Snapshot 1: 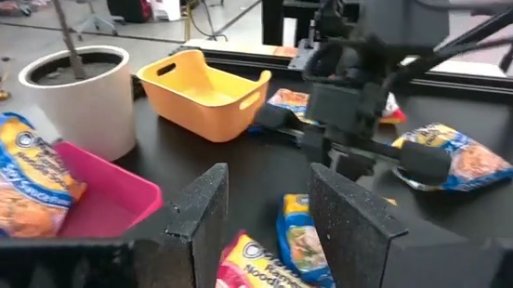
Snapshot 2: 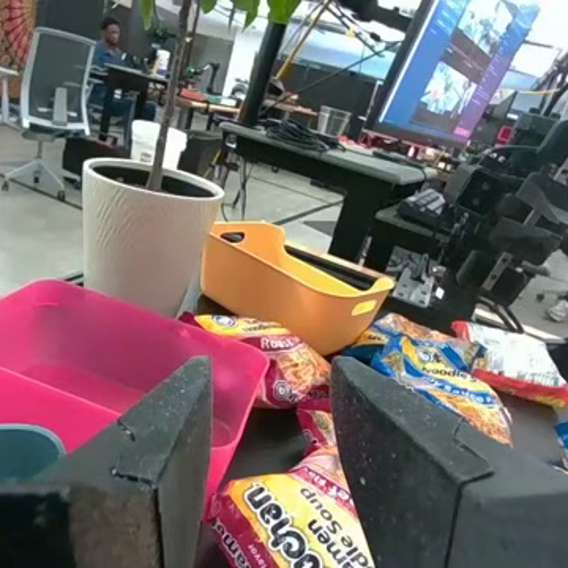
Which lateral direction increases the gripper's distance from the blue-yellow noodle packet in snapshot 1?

Right.

